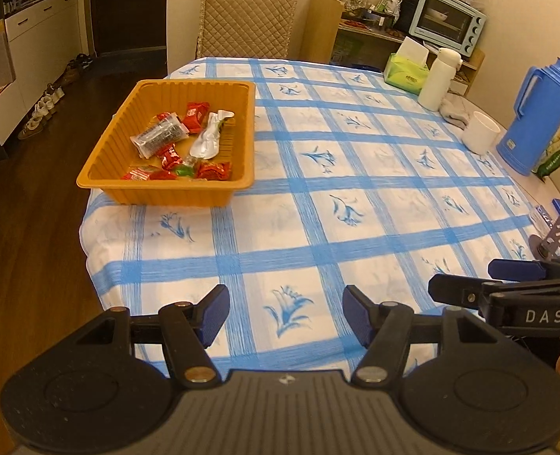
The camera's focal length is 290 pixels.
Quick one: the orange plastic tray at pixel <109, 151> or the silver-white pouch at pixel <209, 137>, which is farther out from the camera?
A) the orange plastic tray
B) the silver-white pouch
B
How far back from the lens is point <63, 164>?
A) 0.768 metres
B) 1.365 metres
B
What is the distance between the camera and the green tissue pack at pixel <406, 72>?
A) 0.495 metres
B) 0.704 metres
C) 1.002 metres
B
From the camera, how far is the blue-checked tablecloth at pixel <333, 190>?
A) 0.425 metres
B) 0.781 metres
A
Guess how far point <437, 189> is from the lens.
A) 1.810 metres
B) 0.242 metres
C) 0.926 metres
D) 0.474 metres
D
